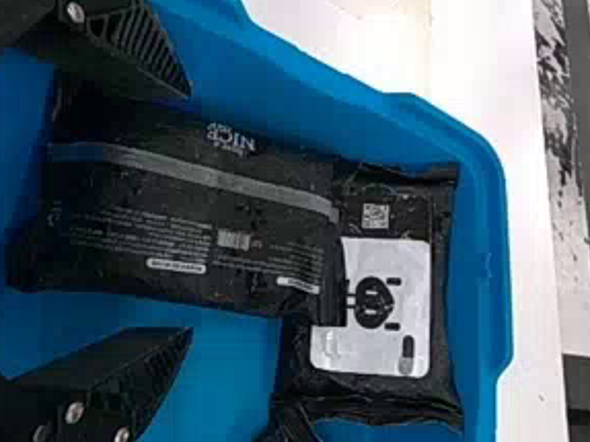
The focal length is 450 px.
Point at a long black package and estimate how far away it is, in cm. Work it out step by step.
Position in the image: (188, 216)
Opposite edges: (43, 186), (337, 220)
Span in pixels = √((337 - 43)² + (220 - 186)²) = 296 px
Actual span ≈ 12.9 cm
Depth = focal length · actual span / span in pixels = 450 · 12.9 / 296 = 19.6 cm
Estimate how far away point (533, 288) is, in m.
0.374
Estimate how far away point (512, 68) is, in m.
0.440
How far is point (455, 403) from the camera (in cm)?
21.0
